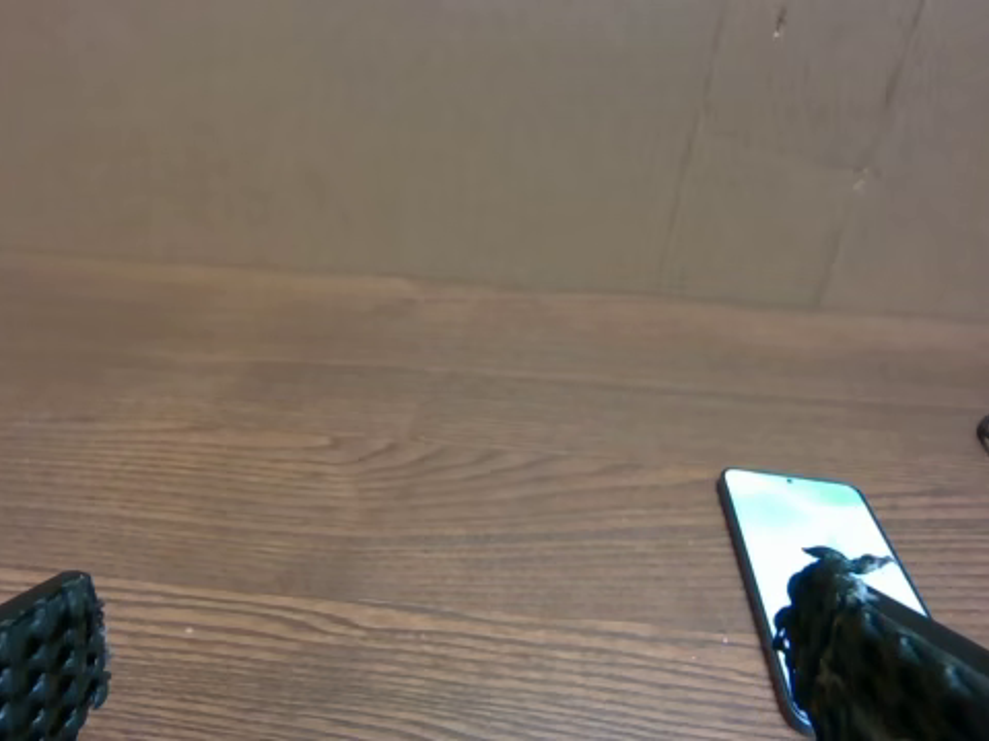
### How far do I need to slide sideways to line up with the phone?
Right: 19.4 cm

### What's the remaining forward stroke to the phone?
21.3 cm

